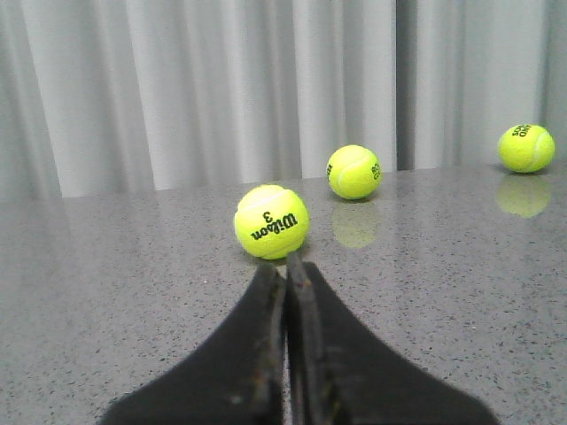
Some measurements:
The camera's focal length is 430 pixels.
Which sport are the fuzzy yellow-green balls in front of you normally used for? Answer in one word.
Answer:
Tennis
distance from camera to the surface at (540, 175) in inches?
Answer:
I'd say 22.8 inches.
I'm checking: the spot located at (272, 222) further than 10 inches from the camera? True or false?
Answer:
True.
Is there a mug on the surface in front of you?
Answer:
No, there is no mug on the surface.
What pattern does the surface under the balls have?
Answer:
It has a fine speckled pattern of grey, dark and light flecks.
